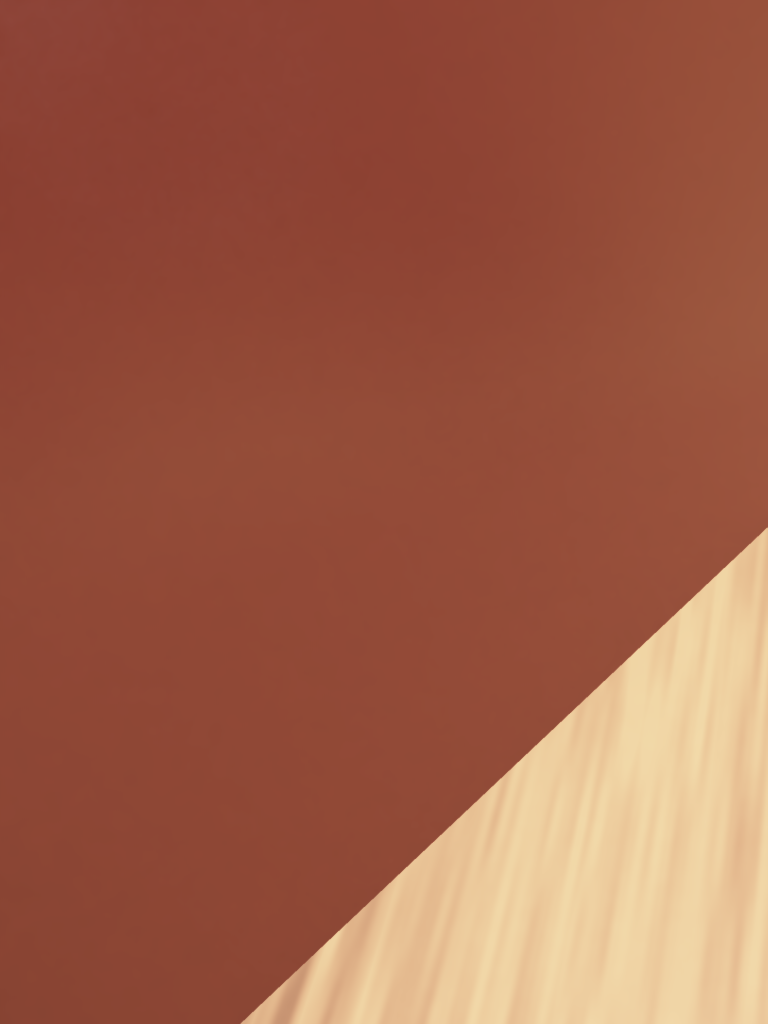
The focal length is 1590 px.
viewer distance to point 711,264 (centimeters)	32.8
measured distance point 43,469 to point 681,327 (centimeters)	16.4
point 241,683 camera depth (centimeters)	25.7
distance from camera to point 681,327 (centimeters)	32.8
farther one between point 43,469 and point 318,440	point 318,440
